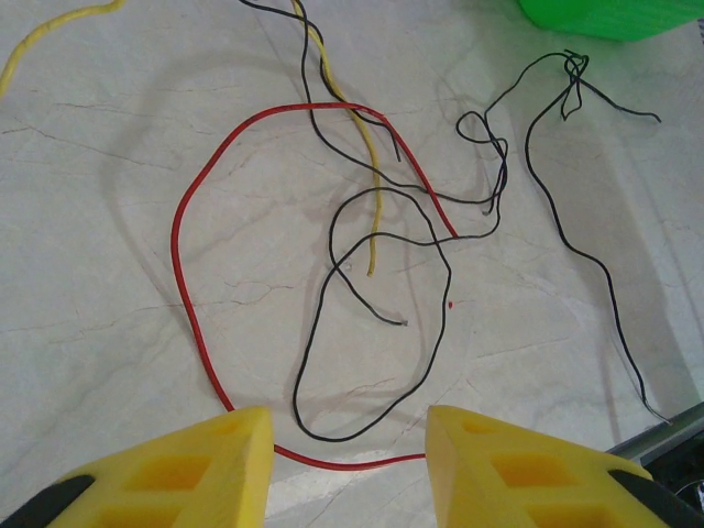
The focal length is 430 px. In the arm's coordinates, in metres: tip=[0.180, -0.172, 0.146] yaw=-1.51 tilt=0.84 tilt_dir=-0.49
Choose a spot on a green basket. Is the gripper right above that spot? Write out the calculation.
Green basket: at (609, 19)
Where the gripper would land: (209, 397)
Offset right in the picture ≈ 0.304 m
Offset up in the picture ≈ 0.301 m
Picture right, in the arm's axes = (cos(yaw), sin(yaw)) = (cos(-1.51), sin(-1.51)) = (0.061, -0.998)
Picture up, in the arm's axes = (-sin(yaw), cos(yaw)) = (0.998, 0.061)
Move = offset right × picture right + offset up × picture up = 0.304 × (0.061, -0.998) + 0.301 × (0.998, 0.061) = (0.319, -0.285) m
Target = tip + move = (0.180, -0.172) + (0.319, -0.285) = (0.499, -0.457) m
Distance to move = √(0.319² + (-0.285)²) = 0.428 m
Lined up (within 0.02 m)? 0.428 ≥ 0.02, so no
